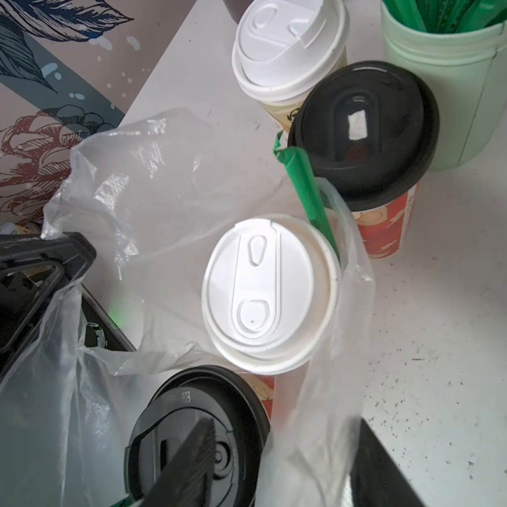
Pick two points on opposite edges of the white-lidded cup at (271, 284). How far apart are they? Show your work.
Real size ≈ 8.5 cm
Opposite edges: (237, 366), (300, 219)
Size in the image = √((300 − 237)² + (366 − 219)²) = 160 px
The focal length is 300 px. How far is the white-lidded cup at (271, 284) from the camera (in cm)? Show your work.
Depth = focal length × real size ÷ size in the image = 300 × 8.5 ÷ 160 = 15.9 cm
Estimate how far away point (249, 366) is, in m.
0.168
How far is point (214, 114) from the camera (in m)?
0.470
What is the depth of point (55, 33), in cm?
48.9
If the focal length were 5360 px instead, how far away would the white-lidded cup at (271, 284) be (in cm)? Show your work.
Depth = focal length × real size ÷ size in the image = 5360 × 8.5 ÷ 160 = 284.8 cm
